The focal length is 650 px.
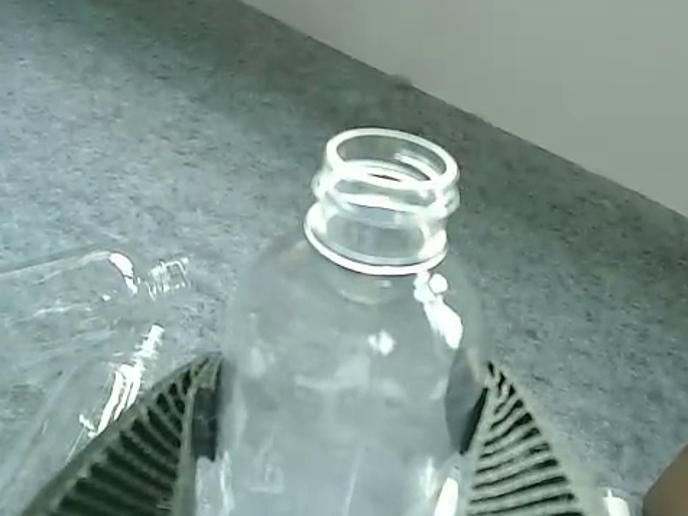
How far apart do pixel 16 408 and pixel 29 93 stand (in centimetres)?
22.1

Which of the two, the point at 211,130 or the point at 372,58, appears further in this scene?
the point at 372,58

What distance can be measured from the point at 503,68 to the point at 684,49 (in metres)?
0.116

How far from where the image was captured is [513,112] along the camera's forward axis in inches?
19.13

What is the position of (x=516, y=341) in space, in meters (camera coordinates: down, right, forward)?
(0.040, 0.082, 0.314)

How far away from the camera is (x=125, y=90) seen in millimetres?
401

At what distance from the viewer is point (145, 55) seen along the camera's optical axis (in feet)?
1.447

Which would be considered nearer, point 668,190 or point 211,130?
point 211,130

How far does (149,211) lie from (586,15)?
0.313 metres

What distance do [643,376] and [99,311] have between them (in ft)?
0.823

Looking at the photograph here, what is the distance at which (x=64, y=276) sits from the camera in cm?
27.6

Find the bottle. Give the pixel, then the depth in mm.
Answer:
(351, 331), 102 mm

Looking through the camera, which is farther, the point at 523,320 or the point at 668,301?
the point at 668,301

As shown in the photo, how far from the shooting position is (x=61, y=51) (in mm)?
420

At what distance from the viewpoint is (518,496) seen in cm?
9.3

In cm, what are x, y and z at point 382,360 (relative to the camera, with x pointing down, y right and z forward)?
(1.6, 0.6, 10.2)

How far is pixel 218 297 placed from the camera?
0.288m

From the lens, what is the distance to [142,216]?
12.49 inches
